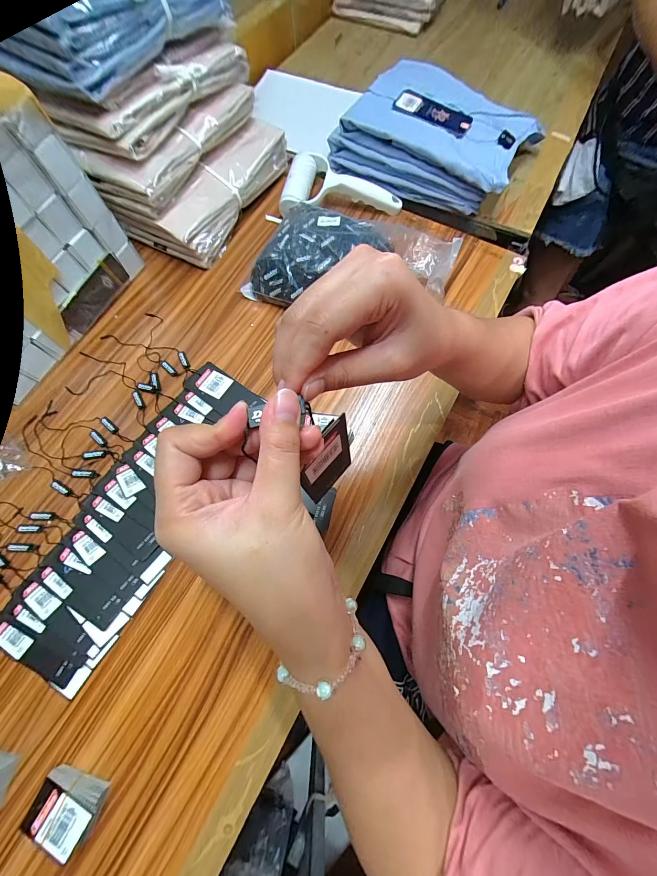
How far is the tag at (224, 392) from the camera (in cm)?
43.1
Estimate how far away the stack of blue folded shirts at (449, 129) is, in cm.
52.5
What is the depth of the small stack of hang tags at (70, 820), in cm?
28.3
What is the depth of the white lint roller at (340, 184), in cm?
52.4
